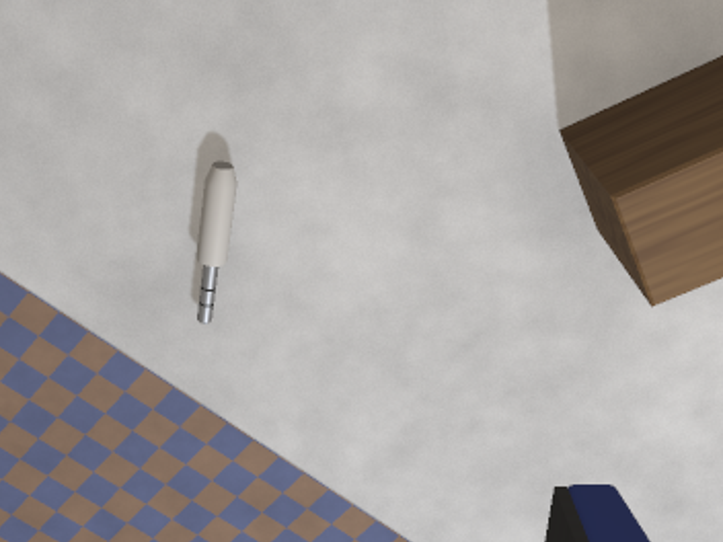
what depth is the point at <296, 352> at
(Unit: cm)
45.0 cm
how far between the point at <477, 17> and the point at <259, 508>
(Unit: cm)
100.0 cm
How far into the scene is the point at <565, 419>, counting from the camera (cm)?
48.2 cm
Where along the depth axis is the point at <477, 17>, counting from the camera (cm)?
38.9 cm
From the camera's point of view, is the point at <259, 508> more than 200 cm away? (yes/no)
no
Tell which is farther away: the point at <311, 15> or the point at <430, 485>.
the point at <430, 485>
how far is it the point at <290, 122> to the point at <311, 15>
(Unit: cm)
4.2 cm
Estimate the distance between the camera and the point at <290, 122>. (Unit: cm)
40.0 cm
